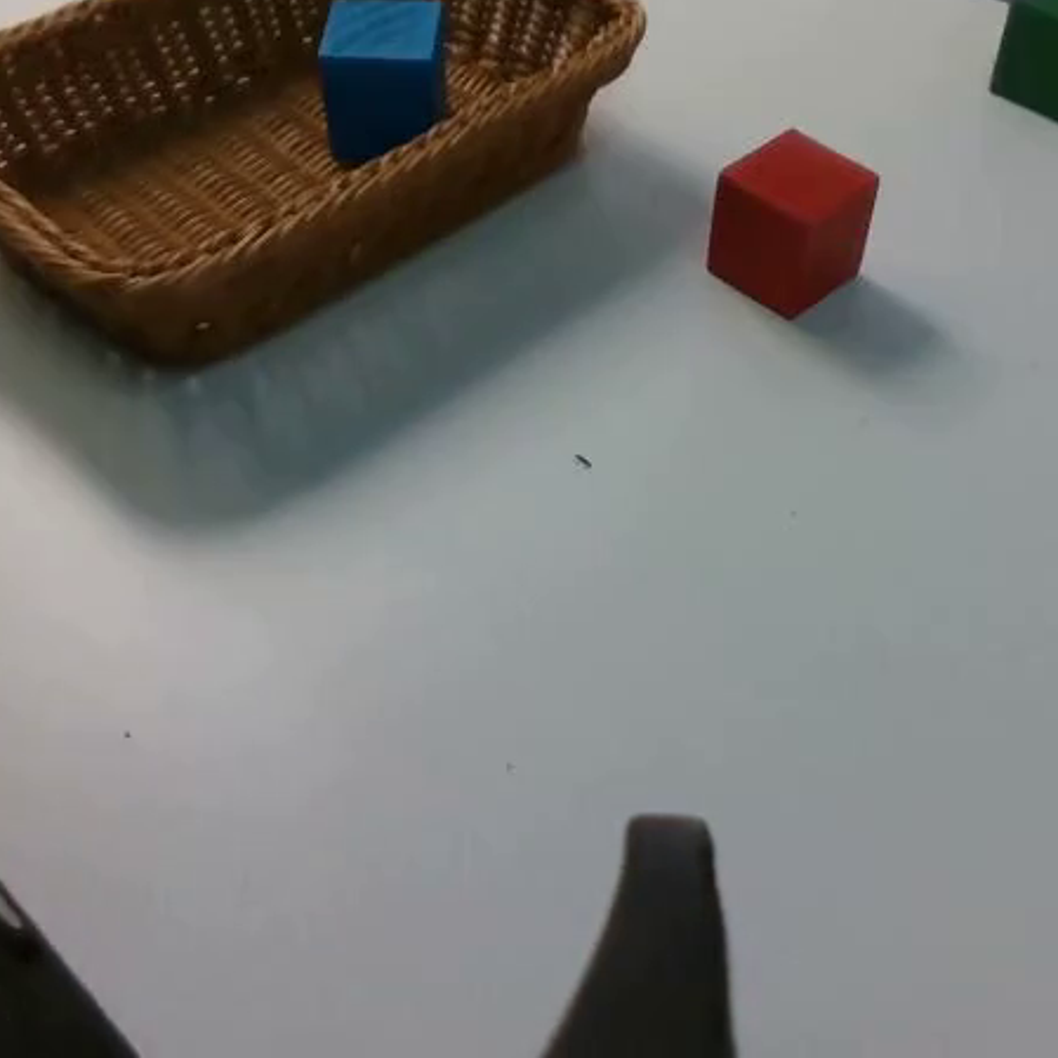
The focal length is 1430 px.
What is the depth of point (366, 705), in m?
0.471
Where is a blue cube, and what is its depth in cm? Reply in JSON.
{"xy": [380, 43], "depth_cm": 63.2}
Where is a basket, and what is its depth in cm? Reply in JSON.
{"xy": [130, 137], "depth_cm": 67.5}
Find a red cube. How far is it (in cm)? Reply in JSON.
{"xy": [795, 203], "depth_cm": 58.6}
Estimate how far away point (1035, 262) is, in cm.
64.7
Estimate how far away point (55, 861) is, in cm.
43.2
